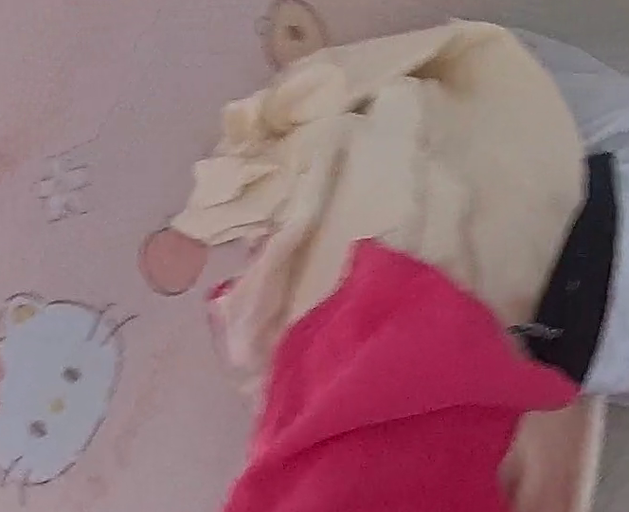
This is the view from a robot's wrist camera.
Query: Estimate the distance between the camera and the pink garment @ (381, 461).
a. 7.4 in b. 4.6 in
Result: a
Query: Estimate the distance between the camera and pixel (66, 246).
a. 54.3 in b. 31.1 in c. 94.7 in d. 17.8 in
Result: d
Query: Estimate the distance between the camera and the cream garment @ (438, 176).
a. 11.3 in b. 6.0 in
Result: a
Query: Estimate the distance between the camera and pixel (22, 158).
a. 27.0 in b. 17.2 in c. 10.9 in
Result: b
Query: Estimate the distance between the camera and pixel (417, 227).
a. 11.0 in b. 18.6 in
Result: a
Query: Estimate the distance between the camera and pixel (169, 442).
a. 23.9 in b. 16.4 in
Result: b
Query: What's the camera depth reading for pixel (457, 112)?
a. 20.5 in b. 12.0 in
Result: b
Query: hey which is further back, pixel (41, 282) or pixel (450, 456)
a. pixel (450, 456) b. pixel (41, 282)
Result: b
